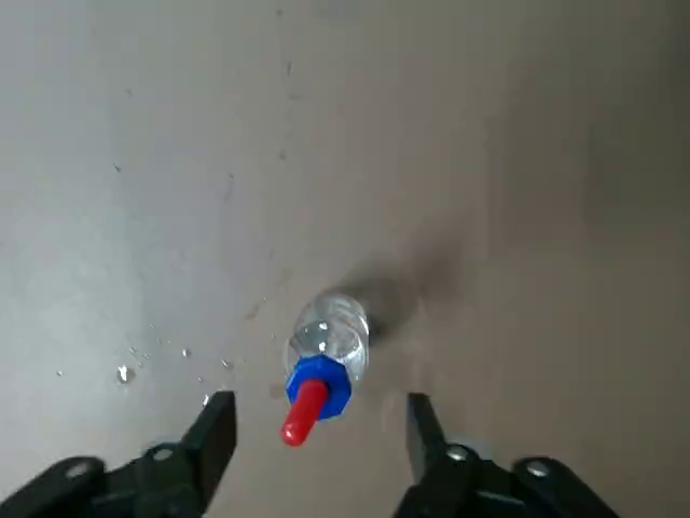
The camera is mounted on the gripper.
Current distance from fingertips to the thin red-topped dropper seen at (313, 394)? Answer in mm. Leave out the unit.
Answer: 58
